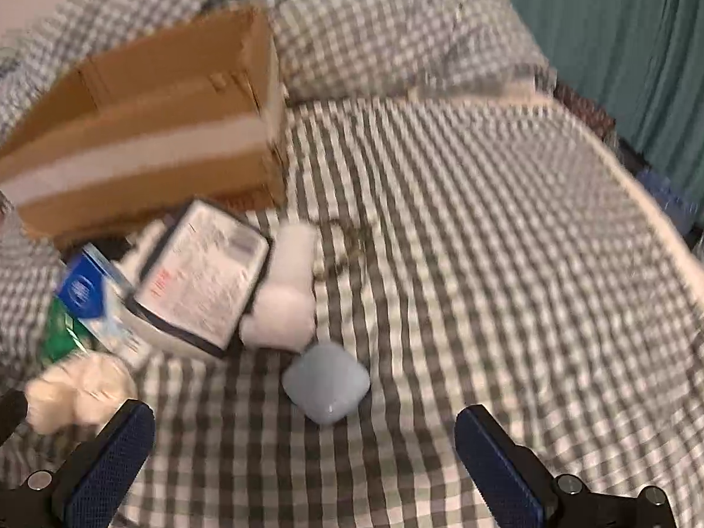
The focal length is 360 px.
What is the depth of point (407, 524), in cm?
16.4
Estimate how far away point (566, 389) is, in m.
0.19
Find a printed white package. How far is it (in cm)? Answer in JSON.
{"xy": [201, 282], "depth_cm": 23.2}
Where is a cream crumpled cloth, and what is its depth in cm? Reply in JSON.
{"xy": [78, 388], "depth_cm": 21.5}
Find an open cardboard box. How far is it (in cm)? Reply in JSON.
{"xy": [142, 141], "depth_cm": 23.3}
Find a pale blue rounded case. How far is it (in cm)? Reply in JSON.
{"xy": [327, 382], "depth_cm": 21.6}
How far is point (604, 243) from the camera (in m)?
0.25
